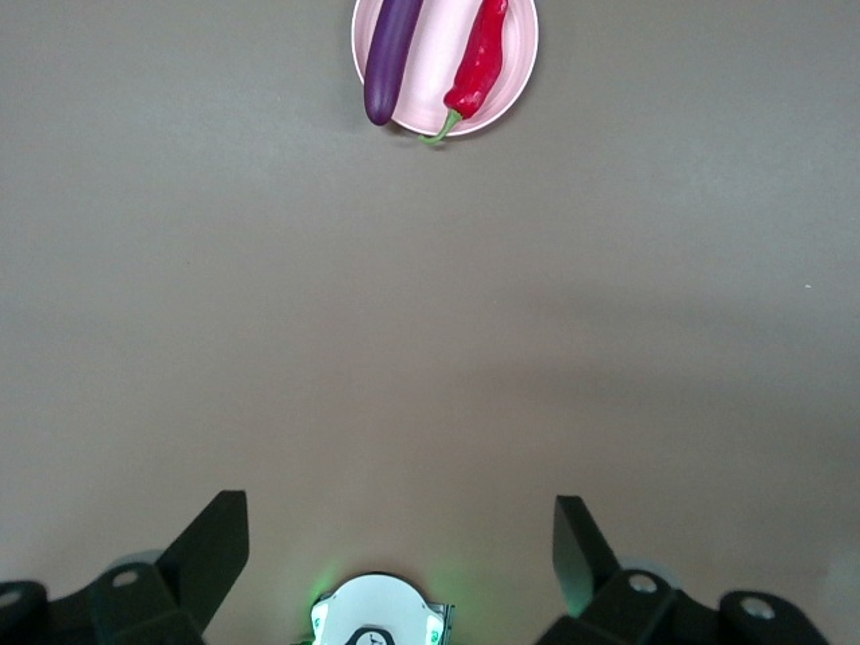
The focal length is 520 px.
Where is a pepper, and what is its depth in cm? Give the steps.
Position in the image: (479, 70)
Opposite edges: (458, 68), (494, 84)
Span in pixels = √((494 − 458)² + (84 − 68)²) = 39 px
Actual span ≈ 4.1 cm
Depth = focal length × actual span / span in pixels = 520 × 4.1 / 39 = 54.7 cm
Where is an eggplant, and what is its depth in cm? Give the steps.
Position in the image: (386, 73)
Opposite edges: (369, 55), (404, 64)
Span in pixels = √((404 − 369)² + (64 − 55)²) = 36 px
Actual span ≈ 3.6 cm
Depth = focal length × actual span / span in pixels = 520 × 3.6 / 36 = 52.0 cm
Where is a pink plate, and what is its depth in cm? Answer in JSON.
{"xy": [446, 20], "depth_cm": 56.5}
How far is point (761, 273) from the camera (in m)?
0.632
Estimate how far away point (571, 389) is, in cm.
66.9
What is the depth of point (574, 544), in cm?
12.6
